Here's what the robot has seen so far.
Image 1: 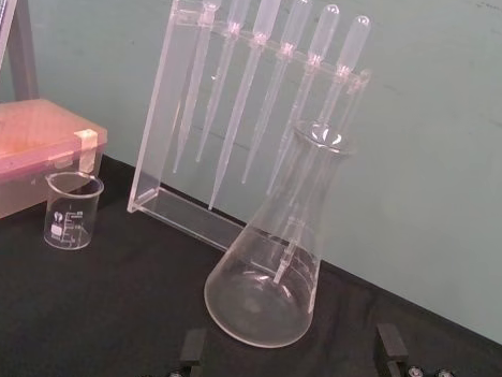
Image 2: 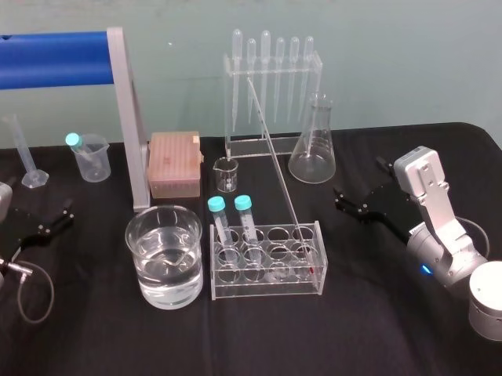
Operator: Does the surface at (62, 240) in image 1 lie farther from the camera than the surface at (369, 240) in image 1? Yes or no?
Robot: no
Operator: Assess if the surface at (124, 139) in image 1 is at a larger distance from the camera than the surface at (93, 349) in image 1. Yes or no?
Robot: yes
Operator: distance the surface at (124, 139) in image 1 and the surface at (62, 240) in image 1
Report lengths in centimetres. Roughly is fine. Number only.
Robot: 48
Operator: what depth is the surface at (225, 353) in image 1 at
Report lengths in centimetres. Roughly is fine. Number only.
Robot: 29
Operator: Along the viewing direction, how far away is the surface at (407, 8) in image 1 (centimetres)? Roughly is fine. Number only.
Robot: 54
